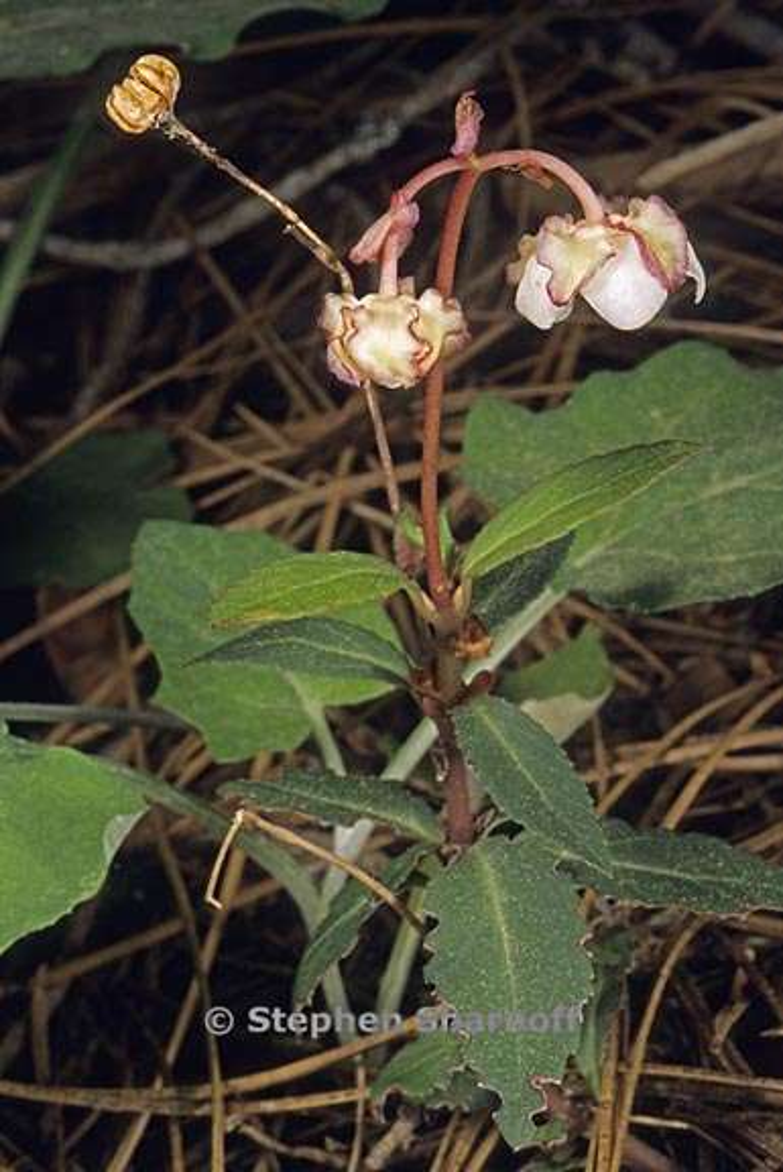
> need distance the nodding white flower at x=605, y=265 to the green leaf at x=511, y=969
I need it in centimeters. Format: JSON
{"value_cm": 6.7}
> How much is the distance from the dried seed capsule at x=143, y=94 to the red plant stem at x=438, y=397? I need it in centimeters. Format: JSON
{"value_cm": 3.9}
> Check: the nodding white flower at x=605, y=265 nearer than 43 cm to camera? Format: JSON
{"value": true}
